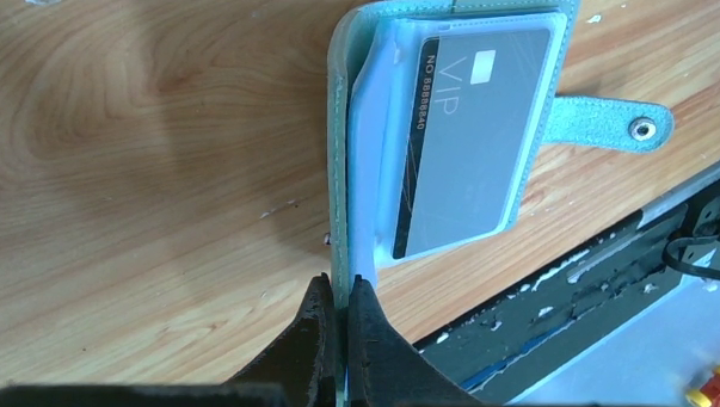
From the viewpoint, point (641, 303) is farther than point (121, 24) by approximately 27.4 cm.
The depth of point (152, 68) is 13.2 cm.
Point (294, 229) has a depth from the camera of 18.4 cm.
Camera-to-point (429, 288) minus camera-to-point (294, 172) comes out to 7.5 cm.
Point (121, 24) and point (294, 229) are 8.7 cm apart.
